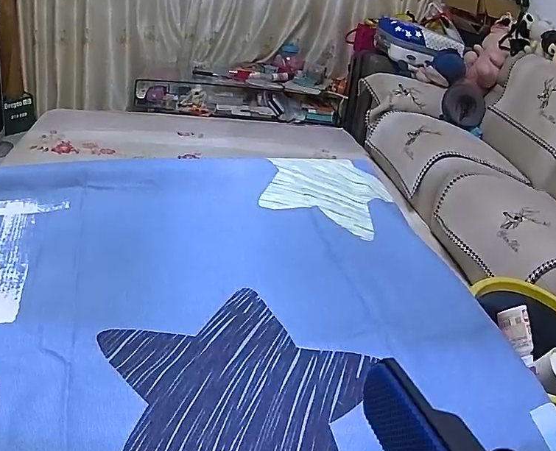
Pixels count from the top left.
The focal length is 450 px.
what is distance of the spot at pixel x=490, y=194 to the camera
1.448 meters

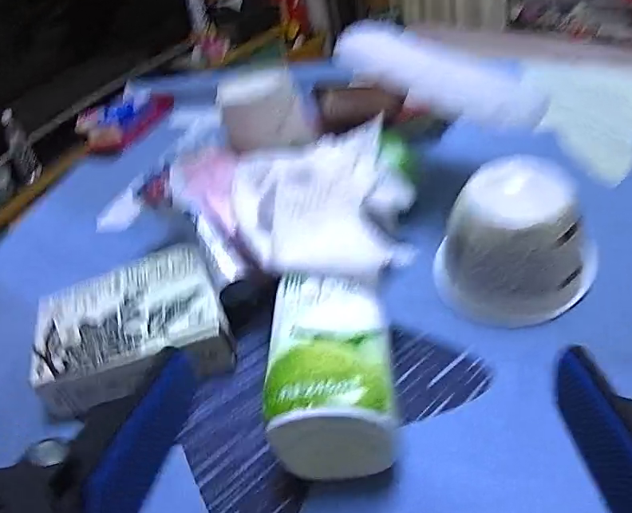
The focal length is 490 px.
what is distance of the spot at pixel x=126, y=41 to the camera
1.793 meters

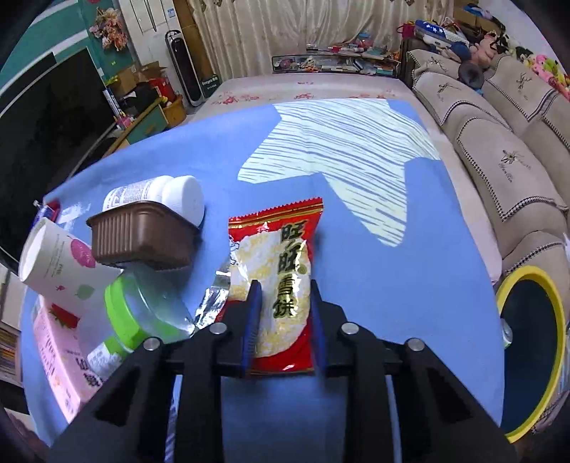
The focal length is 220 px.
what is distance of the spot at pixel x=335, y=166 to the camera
0.170 meters

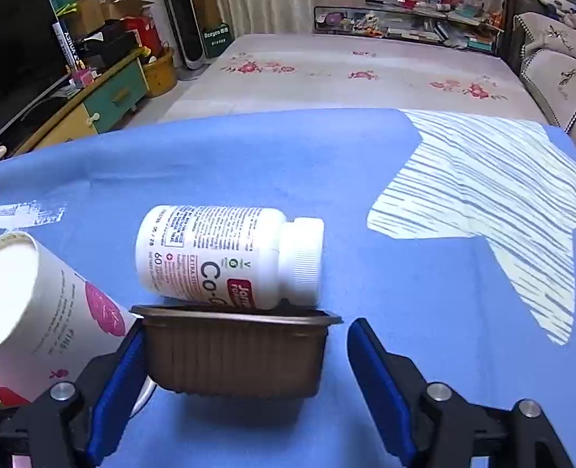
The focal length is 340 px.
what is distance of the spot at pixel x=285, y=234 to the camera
0.142 meters

